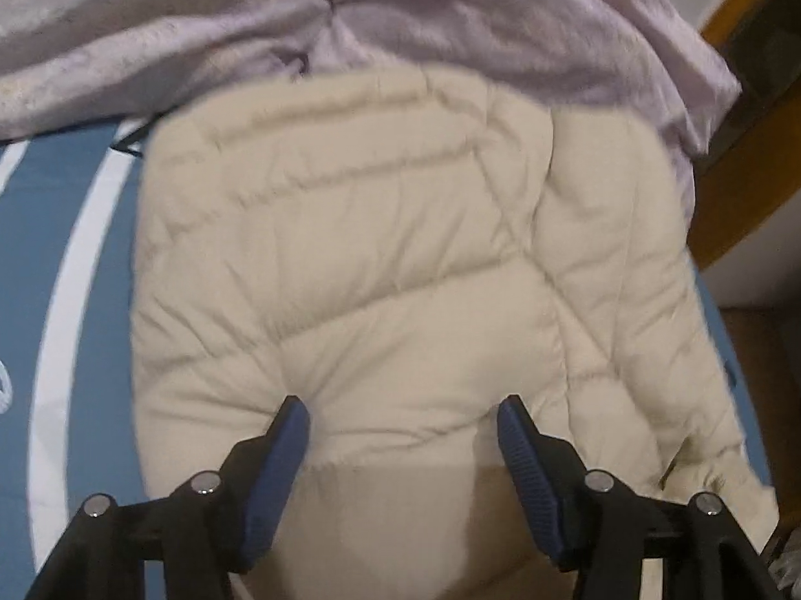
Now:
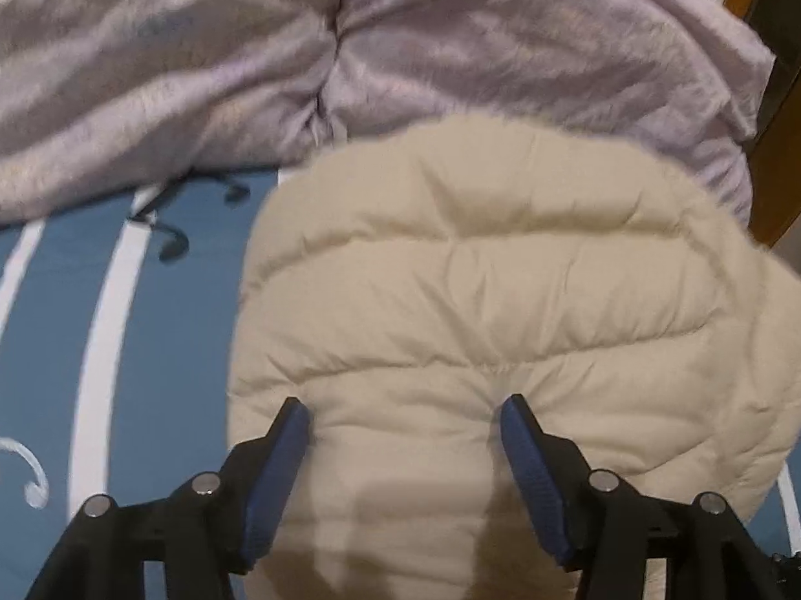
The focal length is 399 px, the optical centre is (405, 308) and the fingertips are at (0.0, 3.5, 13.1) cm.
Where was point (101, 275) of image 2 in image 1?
[80, 197]
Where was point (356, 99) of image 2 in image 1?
[338, 63]
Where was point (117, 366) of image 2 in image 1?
[89, 280]
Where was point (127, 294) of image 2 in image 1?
[106, 216]
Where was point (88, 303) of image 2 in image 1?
[66, 223]
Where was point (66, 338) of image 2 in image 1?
[41, 252]
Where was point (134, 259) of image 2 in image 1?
[115, 184]
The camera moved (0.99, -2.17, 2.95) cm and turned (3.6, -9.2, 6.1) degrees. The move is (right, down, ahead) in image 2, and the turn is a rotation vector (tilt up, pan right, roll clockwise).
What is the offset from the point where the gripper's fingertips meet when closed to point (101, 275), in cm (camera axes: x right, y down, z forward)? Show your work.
Same point in image 1: (80, 197)
Lens distortion: too large to triangulate
Depth ≈ 22.9 cm
Right of the camera ≈ -22.4 cm
Down from the camera ≈ -2.4 cm
Offset = (right, down, depth) − fingertips = (-22.4, -2.4, 22.9) − (0.0, 3.5, 13.1) = (-22.4, -5.9, 9.8) cm
Between the fingers? no
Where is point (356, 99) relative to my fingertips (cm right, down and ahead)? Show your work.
Same point in image 1: (338, 63)
Lens distortion: too large to triangulate
Depth ≈ 29.4 cm
Right of the camera ≈ -4.0 cm
Down from the camera ≈ -17.2 cm
Offset = (right, down, depth) − fingertips = (-4.0, -17.2, 29.4) − (0.0, 3.5, 13.1) = (-4.0, -20.7, 16.3) cm
Between the fingers? no
